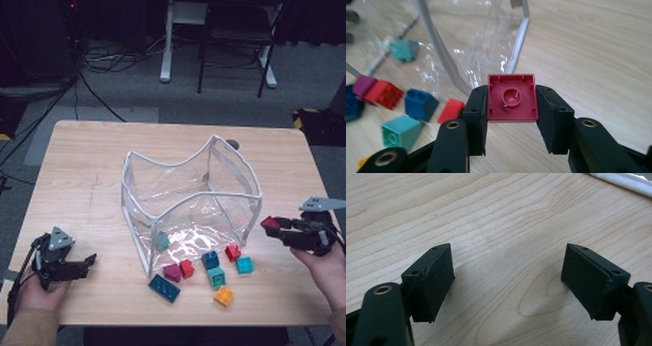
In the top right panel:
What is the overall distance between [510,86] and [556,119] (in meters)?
0.047

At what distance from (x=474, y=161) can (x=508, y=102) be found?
0.108m

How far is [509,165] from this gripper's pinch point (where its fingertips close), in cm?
9.5

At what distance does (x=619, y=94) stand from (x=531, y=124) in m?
0.114

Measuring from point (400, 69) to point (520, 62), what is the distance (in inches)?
8.02

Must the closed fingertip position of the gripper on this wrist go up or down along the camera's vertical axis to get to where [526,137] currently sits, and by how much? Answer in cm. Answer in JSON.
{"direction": "down", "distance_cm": 5.1}

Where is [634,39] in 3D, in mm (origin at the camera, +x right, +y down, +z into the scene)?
(201, -70, 230)

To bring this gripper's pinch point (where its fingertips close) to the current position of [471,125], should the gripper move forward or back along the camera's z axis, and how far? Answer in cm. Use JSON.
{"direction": "back", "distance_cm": 3.9}

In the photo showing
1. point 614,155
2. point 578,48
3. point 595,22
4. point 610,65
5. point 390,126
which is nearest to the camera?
point 614,155

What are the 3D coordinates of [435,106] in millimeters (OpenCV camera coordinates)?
(-86, 28, 215)

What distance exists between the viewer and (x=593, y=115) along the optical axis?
0.182 m

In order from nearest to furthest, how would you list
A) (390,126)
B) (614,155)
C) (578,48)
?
(614,155), (390,126), (578,48)

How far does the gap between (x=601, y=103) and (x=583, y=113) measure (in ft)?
0.087

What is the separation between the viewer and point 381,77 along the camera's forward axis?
0.870ft

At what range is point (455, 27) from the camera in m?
0.306

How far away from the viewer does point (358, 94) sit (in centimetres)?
21.4

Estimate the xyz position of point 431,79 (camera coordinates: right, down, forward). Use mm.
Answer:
(-105, -12, 246)

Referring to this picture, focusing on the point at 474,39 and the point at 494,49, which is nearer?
the point at 494,49

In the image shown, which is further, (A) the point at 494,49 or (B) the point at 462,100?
(A) the point at 494,49

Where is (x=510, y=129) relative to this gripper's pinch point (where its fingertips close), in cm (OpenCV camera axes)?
(0.6, 4.3, 7.5)

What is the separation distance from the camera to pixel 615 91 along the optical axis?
0.193 m

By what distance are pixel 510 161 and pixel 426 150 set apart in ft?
0.416

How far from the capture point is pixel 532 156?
16.9cm

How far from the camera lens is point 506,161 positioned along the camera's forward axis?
6.71 inches

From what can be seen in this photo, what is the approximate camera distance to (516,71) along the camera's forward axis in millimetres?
230

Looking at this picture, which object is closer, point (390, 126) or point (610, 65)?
point (390, 126)

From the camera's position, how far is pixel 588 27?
25.5cm
